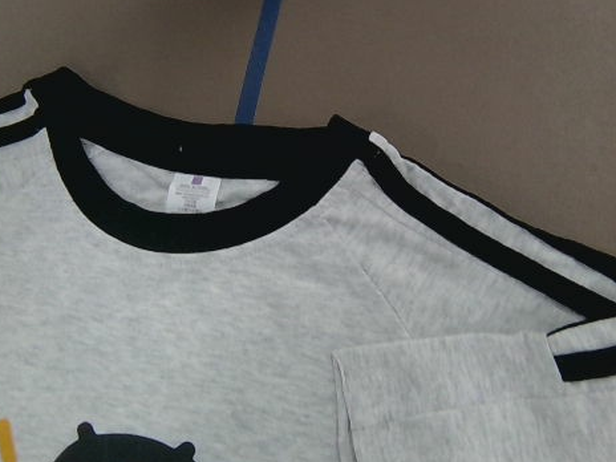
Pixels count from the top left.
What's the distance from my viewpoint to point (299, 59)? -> About 32.4 cm.
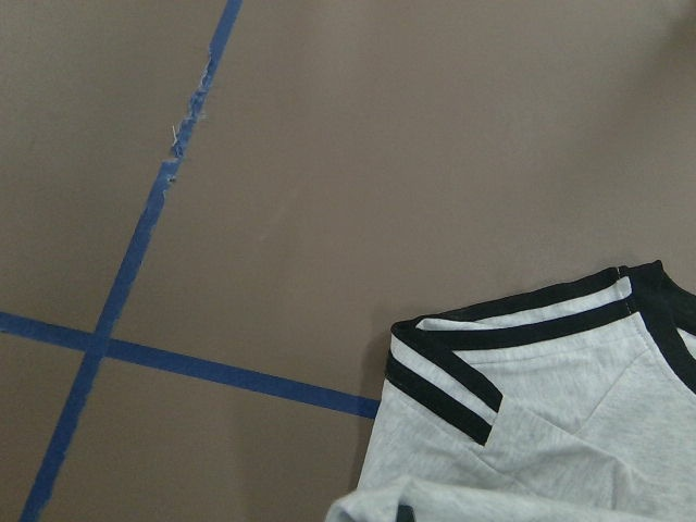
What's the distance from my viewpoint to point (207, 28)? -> About 34.2 cm.
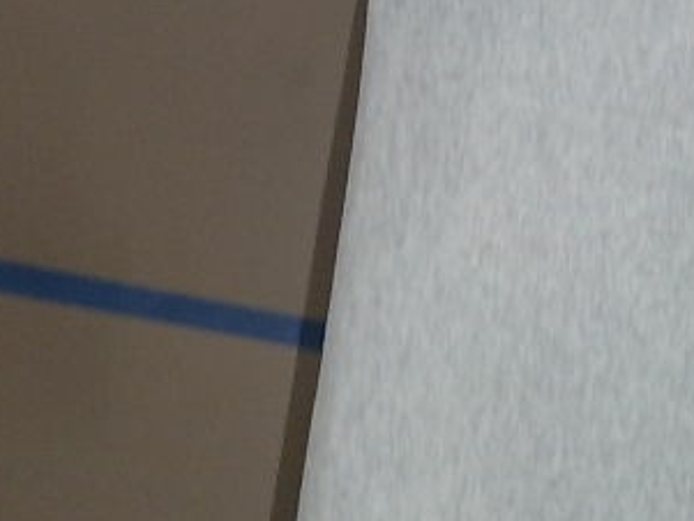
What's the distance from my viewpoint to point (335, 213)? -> About 33.6 cm.
